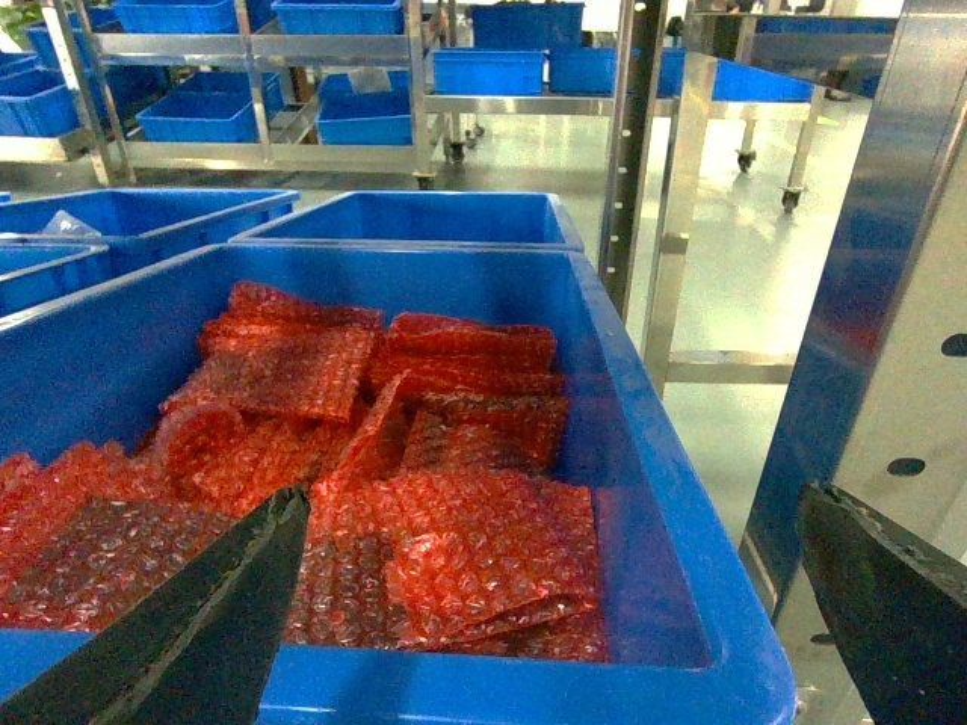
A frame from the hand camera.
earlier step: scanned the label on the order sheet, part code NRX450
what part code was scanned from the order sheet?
the part code scanned was NRX450.
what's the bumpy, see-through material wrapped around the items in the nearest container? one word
bubblewrap
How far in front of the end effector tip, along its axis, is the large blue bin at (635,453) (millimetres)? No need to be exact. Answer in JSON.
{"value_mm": 96}
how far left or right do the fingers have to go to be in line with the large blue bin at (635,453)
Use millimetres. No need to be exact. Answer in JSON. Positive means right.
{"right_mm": 40}
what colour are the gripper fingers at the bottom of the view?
black or dark grey
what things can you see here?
there are blue plastic bins, red bubble wrap pouches, metal racks with wheels, and two dark gripper fingers.
